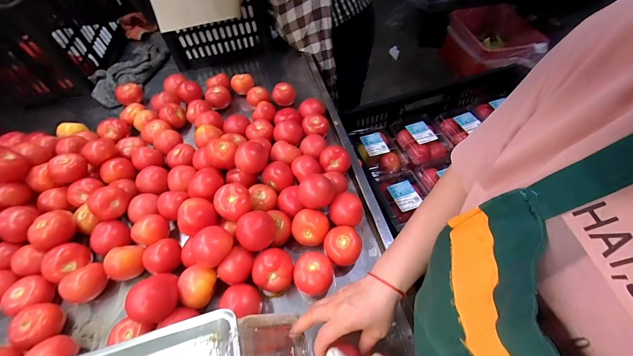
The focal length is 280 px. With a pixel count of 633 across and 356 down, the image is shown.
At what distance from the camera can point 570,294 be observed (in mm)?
167

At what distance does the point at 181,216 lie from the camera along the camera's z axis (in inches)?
18.73

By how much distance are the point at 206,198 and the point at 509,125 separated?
47.7 centimetres

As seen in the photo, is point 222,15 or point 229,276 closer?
point 229,276

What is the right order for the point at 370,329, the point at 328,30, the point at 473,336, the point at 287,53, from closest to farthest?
1. the point at 473,336
2. the point at 370,329
3. the point at 328,30
4. the point at 287,53

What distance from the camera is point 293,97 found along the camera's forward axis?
0.793 metres

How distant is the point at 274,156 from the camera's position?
0.627 metres

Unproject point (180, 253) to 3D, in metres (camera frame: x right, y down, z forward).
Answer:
(-0.246, 0.136, 0.504)

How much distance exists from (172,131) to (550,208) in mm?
724

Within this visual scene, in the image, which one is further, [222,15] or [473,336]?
[222,15]

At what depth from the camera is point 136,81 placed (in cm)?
88.6

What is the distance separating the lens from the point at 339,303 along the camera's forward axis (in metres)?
0.375

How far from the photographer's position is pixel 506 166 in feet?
0.736

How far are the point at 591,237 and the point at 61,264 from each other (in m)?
0.700

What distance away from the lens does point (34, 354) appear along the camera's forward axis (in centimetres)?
40.5

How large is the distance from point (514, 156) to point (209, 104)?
728 millimetres

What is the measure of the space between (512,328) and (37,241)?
2.264 ft

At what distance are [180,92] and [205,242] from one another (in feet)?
1.756

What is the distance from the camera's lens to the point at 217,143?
1.904 ft

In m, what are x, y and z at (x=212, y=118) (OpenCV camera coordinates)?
(-0.264, -0.151, 0.706)

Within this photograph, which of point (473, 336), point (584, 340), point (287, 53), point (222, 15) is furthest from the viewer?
point (287, 53)

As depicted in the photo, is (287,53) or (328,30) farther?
(287,53)

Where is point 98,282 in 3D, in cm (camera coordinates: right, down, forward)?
(-38.2, 18.3, 48.8)
